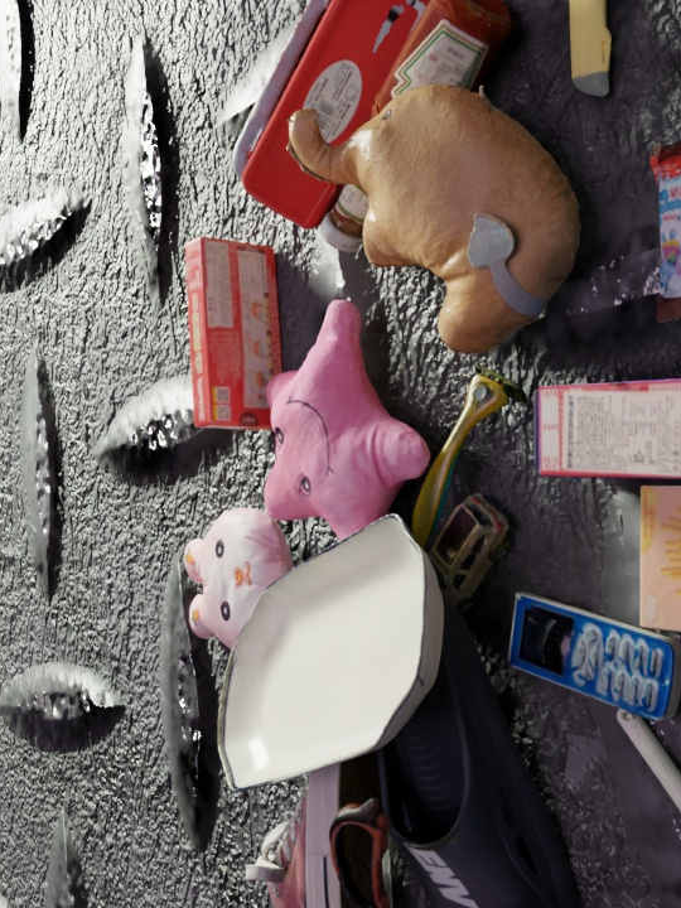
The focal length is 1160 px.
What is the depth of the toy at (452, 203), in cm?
75.9
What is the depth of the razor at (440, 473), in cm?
78.0
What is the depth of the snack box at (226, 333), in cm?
94.1
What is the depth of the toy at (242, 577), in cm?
96.3
